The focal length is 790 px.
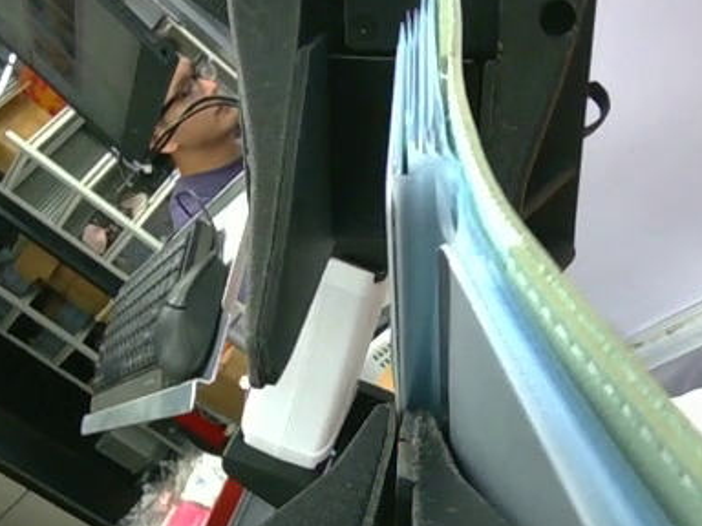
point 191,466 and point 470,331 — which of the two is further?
point 191,466

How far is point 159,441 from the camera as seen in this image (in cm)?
443.1

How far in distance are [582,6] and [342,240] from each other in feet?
0.240

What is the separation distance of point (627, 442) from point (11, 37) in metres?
0.802

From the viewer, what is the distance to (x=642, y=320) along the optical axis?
0.751 metres

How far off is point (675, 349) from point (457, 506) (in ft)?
2.194

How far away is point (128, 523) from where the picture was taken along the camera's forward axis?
3781 mm

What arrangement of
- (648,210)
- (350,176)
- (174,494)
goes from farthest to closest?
(174,494) > (648,210) > (350,176)

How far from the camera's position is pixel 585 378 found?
0.249 feet

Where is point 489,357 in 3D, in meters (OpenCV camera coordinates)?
(0.016, 0.011, 0.090)

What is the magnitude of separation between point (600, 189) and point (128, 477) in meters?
4.120

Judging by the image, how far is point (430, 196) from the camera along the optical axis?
4.37 inches

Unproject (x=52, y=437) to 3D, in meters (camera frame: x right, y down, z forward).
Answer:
(-1.539, 0.914, 4.205)

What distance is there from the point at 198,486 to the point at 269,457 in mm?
3306

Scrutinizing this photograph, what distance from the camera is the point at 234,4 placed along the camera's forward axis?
0.175 metres

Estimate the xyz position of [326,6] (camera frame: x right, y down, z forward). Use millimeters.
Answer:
(-5, -57, 181)

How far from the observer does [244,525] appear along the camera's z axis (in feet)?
11.385

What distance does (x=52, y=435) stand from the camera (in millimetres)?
4236

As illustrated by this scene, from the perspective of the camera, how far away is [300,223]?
15.9 cm

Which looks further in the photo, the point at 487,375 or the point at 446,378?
the point at 446,378

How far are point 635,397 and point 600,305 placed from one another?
723 millimetres

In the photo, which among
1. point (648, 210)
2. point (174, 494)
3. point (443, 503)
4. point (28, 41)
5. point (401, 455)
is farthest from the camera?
point (174, 494)
